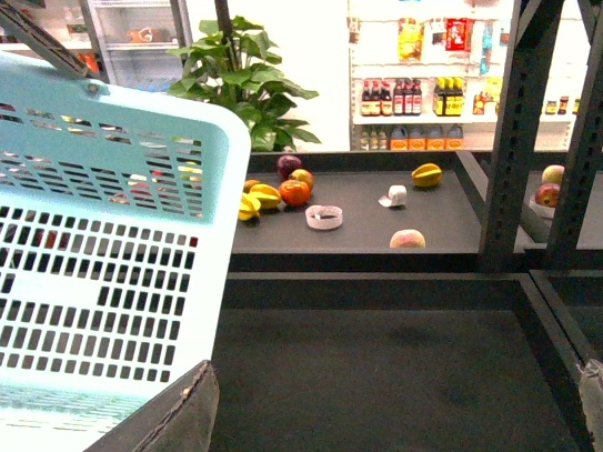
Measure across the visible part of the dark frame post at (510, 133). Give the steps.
True span ≈ 7.0 cm
Endpoints: (495, 131), (536, 138)
Apparent span = √((536 − 495)² + (138 − 131)²) = 42 px
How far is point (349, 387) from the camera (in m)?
0.715
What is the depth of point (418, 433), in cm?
63.9
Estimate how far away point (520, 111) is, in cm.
72.1
